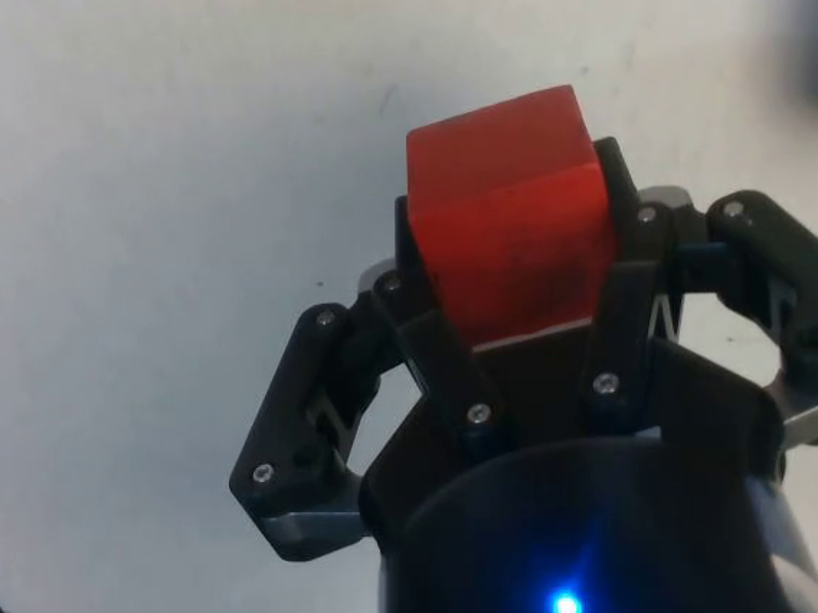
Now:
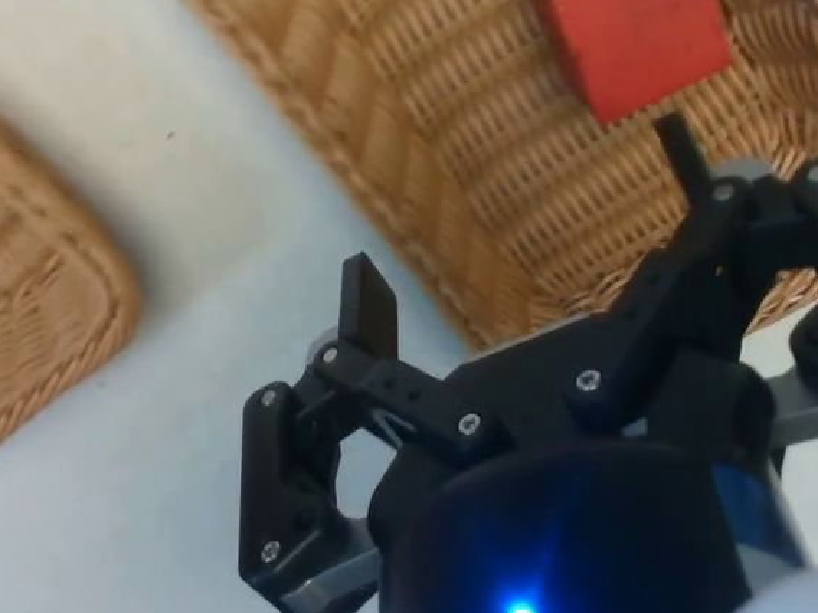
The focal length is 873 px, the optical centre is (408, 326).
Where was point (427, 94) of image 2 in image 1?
out of view
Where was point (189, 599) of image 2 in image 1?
[235, 261]
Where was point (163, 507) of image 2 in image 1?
[282, 113]
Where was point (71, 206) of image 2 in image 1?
out of view
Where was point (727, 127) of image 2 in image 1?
out of view
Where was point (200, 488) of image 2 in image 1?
[345, 107]
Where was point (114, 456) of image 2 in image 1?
[264, 6]
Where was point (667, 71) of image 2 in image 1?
out of view
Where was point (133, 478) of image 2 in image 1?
[269, 51]
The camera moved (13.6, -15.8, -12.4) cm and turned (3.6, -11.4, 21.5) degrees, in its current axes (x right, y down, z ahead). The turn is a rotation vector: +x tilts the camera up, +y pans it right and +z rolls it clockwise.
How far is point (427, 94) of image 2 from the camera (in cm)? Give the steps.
Match in image 1: out of view, so can't triangulate
Estimated depth: about 36.4 cm
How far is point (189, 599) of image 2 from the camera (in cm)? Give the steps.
Match in image 1: (235, 261)
Lens distortion: small
With the camera's turn undone = (235, 261) rotated by (-3.6, 11.4, -21.5) degrees = (406, 350)
Parallax in y = 350 - 599 = -249 px
Pixels from centre = 350 - 326 = 24 px
Depth = (focal length * move down - pixels from centre * move ahead) / parallax = (873 * (-15.8) - 24 * (-12.4)) / (-249) = (-13793.4 - (-297.6)) / (-249) = -13495.8 / (-249) = 54.2 cm
